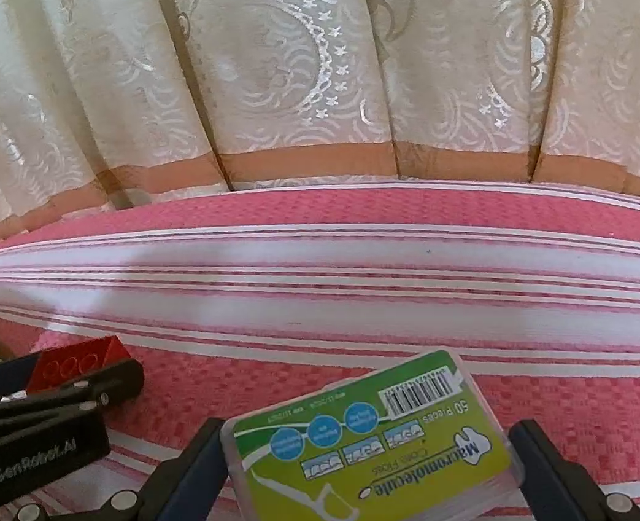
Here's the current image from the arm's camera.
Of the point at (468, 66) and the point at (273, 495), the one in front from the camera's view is the point at (273, 495).
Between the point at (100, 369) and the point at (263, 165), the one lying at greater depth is the point at (263, 165).
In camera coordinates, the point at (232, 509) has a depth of 11.5 centimetres.
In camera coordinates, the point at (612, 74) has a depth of 18.9 centimetres.
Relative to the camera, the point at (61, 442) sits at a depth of 9.6 centimetres.
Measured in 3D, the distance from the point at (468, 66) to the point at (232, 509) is 29.9 centimetres.
